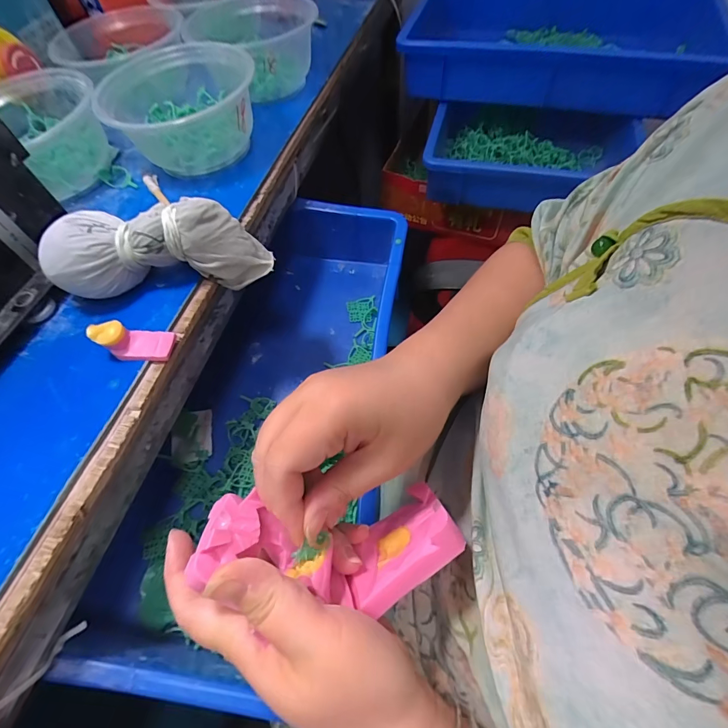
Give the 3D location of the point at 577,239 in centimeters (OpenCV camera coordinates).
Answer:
(13.7, -8.0, 24.1)

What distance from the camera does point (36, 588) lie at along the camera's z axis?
0.632 feet

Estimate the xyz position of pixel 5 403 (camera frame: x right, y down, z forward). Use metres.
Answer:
(-0.229, 0.025, 0.241)

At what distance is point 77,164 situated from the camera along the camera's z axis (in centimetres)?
33.4

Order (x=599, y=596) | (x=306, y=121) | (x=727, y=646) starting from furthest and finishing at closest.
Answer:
(x=306, y=121)
(x=599, y=596)
(x=727, y=646)

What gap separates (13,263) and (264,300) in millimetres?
224

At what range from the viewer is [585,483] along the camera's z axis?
0.153 m

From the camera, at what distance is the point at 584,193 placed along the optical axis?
0.893 feet

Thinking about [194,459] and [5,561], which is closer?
[5,561]

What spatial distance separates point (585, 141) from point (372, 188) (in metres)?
0.416

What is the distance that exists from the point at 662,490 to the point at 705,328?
6.3cm

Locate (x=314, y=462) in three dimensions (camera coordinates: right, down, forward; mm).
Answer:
(-22, 44, 170)

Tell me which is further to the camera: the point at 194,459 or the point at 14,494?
the point at 194,459

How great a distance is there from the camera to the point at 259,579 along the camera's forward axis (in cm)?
14.7

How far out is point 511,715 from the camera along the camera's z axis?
142 millimetres

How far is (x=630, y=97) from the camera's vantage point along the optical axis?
0.538 m

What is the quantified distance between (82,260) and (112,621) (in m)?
0.270

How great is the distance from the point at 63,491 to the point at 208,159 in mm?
284

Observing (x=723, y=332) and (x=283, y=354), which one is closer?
(x=723, y=332)

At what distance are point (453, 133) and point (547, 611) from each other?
70.3cm

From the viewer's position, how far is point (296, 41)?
1.268 feet

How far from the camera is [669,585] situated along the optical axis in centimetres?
12.7

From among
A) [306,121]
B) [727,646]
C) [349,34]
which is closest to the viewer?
[727,646]
